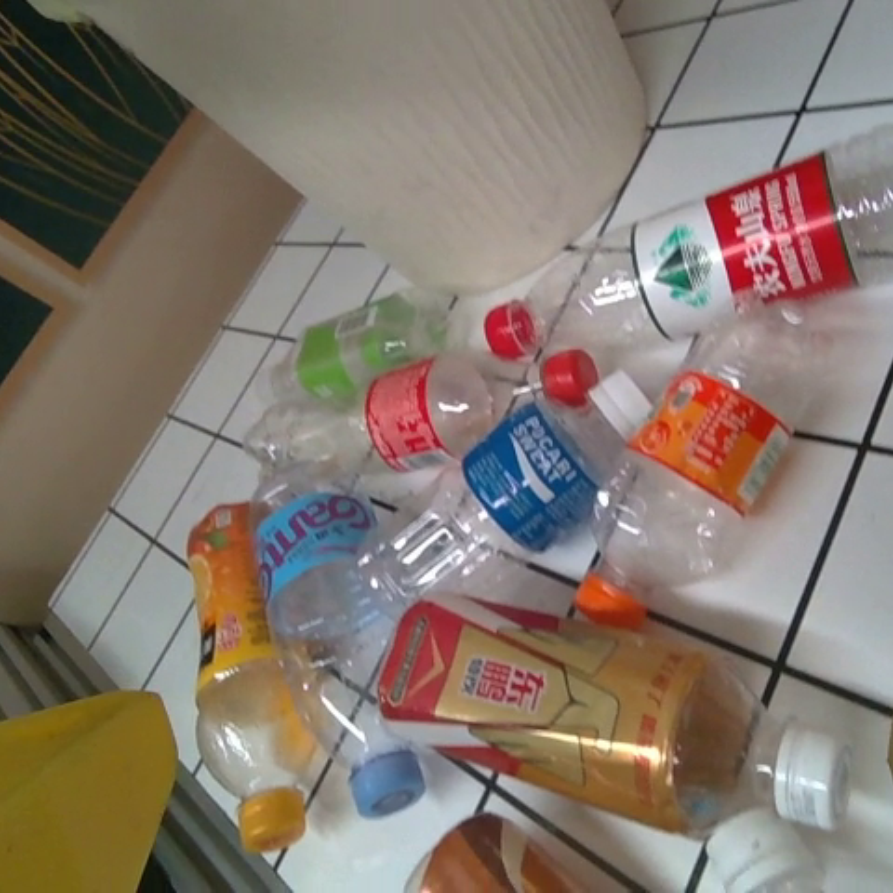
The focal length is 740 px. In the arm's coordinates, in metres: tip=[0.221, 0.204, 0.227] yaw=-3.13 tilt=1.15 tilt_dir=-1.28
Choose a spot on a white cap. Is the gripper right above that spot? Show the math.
White cap: pixel (759, 854)
Spot straight below the gripper: (874, 869)
Error right in the image ≈ -0.026 m
Error up in the image ≈ 0.002 m
Image right, in the arm's axes = (cos(yaw), sin(yaw)) = (cos(-3.13), sin(-3.13)) = (-1.000, -0.012)
Image up, in the arm's axes = (-sin(yaw), cos(yaw)) = (0.012, -1.000)
Move = error right * image right + error up * image up = -0.026 * (-1.000, -0.012) + 0.002 * (0.012, -1.000) = (0.026, -0.002) m
New position = tip + move = (0.221, 0.204) + (0.026, -0.002) = (0.247, 0.202) m
Length of the move = sqrt(0.026^2 + (-0.002)^2) = 0.026 m
Lined up (within 0.02 m)? 0.026 >= 0.02, so no
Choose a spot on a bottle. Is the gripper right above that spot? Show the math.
Bottle: pixel (841, 218)
Spot straight below the gripper: (874, 869)
Error right in the image ≈ 0.062 m (measured parallel to the ground, though from here the point appears left of the landing spot)
Error up in the image ≈ 0.230 m
Image right, in the arm's axes = (cos(yaw), sin(yaw)) = (cos(-3.13), sin(-3.13)) = (-1.000, -0.012)
Image up, in the arm's axes = (-sin(yaw), cos(yaw)) = (0.012, -1.000)
Move = error right * image right + error up * image up = 0.062 * (-1.000, -0.012) + 0.230 * (0.012, -1.000) = (-0.059, -0.231) m
New position = tip + move = (0.221, 0.204) + (-0.059, -0.231) = (0.162, -0.027) m
Length of the move = sqrt((-0.059)^2 + (-0.231)^2) = 0.238 m
Lined up (within 0.02 m)? 0.238 >= 0.02, so no
